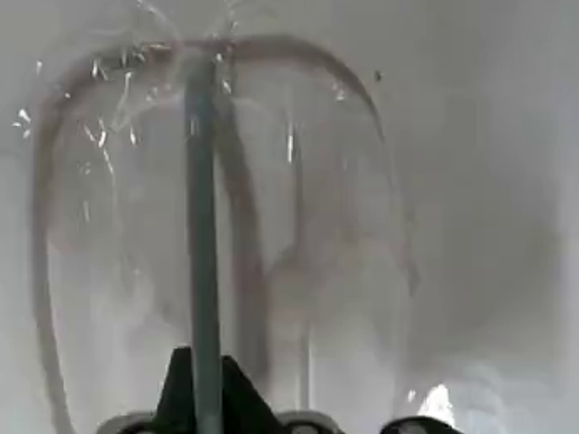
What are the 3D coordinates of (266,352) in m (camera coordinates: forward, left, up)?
(0.189, 0.007, -0.038)

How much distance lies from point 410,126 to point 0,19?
13.1 cm

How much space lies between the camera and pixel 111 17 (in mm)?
189

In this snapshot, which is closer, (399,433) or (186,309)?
(399,433)

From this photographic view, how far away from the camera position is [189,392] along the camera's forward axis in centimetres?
12.9

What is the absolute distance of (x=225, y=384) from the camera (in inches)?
5.21

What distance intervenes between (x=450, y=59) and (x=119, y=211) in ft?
0.343

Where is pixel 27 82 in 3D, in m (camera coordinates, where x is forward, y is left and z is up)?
(0.196, 0.082, 0.042)

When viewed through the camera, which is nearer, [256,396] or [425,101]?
[256,396]

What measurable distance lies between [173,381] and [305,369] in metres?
0.063

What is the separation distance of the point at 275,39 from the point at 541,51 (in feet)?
0.235

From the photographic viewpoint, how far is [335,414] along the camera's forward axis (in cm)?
18.9

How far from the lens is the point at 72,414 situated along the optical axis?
8.13 inches

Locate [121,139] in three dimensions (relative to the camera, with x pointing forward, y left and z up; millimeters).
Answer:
(189, 50, 23)

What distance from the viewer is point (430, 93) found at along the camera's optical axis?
0.179 meters

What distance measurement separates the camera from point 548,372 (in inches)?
7.16

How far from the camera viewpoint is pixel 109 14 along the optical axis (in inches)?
7.43

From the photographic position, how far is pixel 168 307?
189 mm

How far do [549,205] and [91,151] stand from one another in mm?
131

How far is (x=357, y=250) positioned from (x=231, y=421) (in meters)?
0.074
